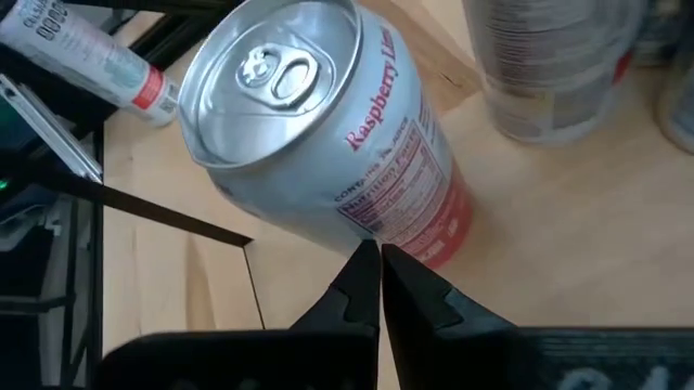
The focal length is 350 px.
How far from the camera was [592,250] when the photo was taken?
0.146m

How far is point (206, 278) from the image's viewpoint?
0.296m

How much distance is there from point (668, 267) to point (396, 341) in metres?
0.122

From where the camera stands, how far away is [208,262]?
0.987 ft

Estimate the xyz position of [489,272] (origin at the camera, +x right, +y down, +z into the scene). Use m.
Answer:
(0.062, 0.036, 0.161)

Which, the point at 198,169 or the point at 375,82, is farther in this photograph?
the point at 198,169

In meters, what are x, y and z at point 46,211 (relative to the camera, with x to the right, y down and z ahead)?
(-1.179, 0.065, 1.329)

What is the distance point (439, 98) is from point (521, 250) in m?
0.138

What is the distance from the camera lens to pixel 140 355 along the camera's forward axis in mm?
34

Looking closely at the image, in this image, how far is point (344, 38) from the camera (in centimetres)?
8.7

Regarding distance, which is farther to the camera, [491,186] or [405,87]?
[491,186]

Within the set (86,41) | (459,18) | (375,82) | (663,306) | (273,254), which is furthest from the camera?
(86,41)

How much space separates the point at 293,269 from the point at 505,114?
0.460ft

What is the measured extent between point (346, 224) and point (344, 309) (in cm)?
4.4

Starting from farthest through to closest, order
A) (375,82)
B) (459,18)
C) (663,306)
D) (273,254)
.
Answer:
1. (459,18)
2. (273,254)
3. (663,306)
4. (375,82)

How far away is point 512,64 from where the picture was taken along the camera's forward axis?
12.3cm

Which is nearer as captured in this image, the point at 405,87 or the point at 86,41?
the point at 405,87

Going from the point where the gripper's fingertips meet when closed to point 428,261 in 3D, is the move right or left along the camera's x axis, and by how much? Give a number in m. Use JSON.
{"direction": "right", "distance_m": 0.023}

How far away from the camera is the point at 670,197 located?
0.140 metres

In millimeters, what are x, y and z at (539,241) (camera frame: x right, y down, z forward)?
(83, 21, 156)

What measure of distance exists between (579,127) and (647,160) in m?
0.031

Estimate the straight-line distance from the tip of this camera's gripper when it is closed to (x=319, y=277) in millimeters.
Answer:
97

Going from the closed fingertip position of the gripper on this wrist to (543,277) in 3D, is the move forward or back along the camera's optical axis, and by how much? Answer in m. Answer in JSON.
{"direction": "forward", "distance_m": 0.042}

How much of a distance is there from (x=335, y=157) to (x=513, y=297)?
11.4 cm

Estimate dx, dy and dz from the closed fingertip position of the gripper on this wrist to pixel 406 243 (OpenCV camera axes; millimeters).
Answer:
(9, -1, 20)

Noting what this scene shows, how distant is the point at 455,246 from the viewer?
164mm

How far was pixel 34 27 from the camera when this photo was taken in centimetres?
28.2
